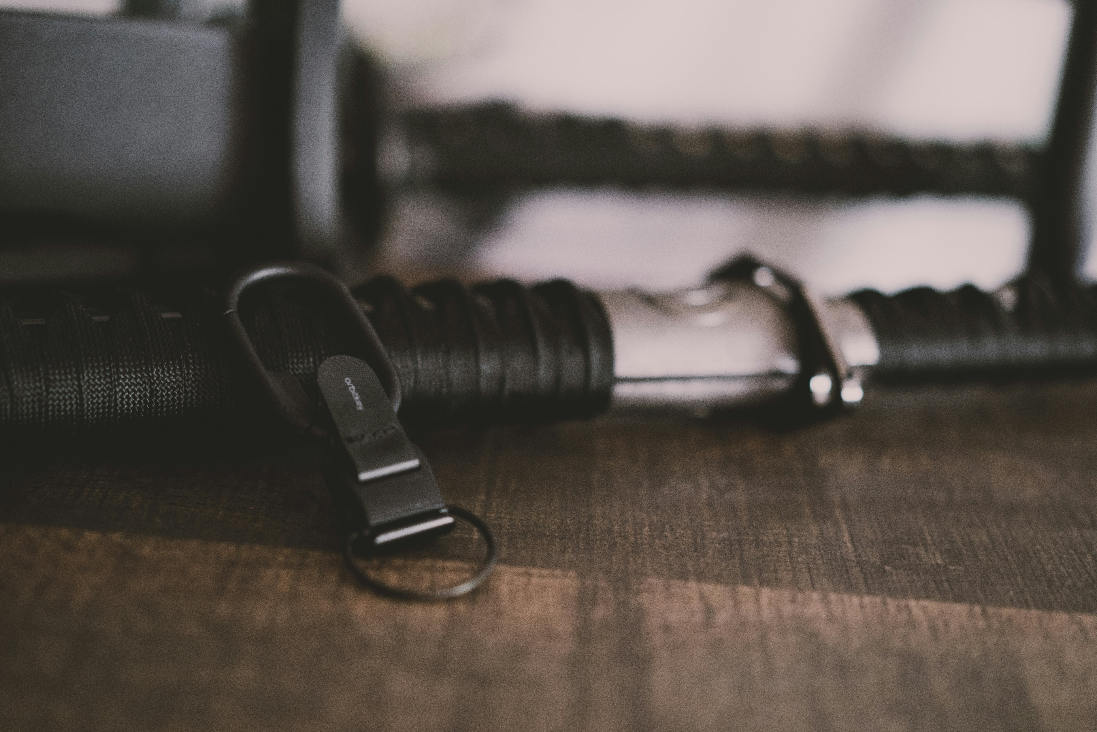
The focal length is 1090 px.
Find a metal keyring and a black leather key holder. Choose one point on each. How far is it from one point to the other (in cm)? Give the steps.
Metal keyring: at (432, 593), depth ≈ 21.4 cm
Black leather key holder: at (360, 437), depth ≈ 22.0 cm
Gap across the image ≈ 3.4 cm
Depth gap = 22.0 - 21.4 = 0.6 cm
Straight-line distance = √(gap across the image² + depth gap²) = √(3.4² + 0.6²) = 3.5 cm
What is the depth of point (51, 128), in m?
0.274
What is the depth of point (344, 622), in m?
0.208
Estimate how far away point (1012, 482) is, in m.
0.285
